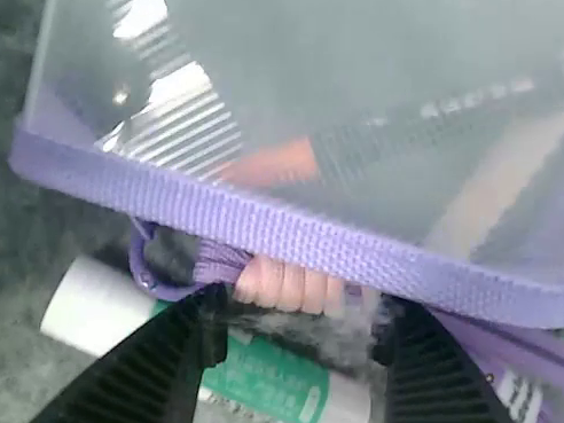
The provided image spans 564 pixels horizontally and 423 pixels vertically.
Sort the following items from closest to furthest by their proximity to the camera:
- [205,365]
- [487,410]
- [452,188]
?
[487,410]
[205,365]
[452,188]

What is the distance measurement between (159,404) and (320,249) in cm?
4.1

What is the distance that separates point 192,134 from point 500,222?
0.083m

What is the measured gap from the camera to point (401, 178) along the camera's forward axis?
0.441 ft

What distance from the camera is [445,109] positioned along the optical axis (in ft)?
0.433

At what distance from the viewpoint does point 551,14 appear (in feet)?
0.426

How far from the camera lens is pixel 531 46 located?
0.430 ft

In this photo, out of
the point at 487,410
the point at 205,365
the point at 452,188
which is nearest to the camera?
the point at 487,410

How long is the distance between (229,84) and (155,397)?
7.3cm

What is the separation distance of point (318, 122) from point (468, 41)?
42 millimetres

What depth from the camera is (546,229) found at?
139 mm

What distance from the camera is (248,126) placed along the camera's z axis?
128 millimetres

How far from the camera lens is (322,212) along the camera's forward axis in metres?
0.134

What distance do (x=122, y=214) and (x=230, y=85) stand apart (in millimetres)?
42

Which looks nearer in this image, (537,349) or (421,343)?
(421,343)

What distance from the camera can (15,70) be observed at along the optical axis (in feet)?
0.396

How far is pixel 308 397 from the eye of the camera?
0.421 feet

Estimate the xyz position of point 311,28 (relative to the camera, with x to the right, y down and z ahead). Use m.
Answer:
(0.007, -0.044, 0.125)

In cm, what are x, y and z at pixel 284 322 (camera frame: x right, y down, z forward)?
(0.1, 2.8, 13.2)

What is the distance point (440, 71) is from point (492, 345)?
7.2cm

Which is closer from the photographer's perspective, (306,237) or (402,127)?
(306,237)

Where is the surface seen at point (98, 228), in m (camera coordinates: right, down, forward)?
(-0.047, 0.004, 0.130)
